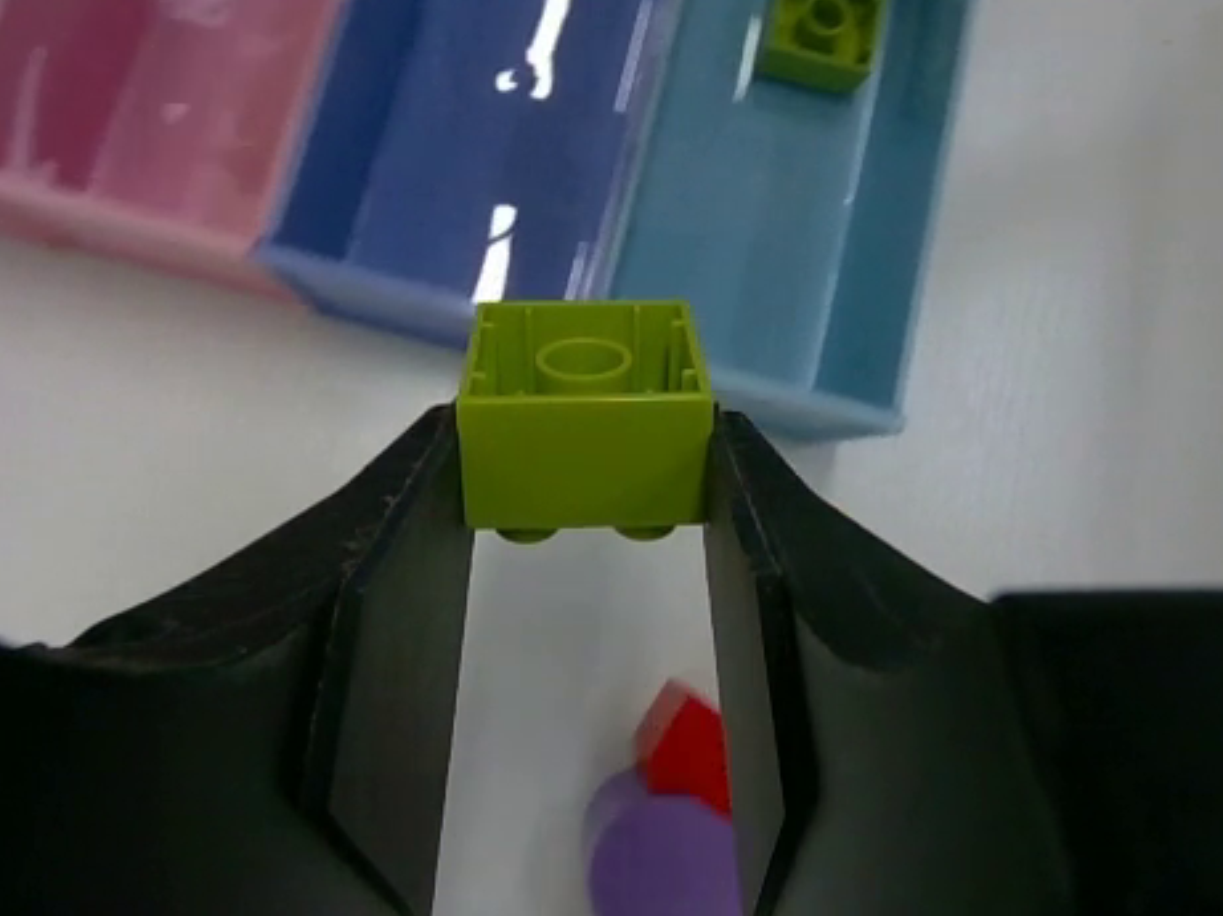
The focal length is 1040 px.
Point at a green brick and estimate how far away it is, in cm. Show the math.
Pixel: (587, 399)
Endpoints: (457, 422), (712, 422)
Apparent size = 712 - 457 = 255 px
Actual size: about 3.1 cm
Depth = focal length * actual size / apparent size = 1040 * 3.1 / 255 = 12.6 cm
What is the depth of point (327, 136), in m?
0.249
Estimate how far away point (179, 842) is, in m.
0.057
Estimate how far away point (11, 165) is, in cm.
25.1
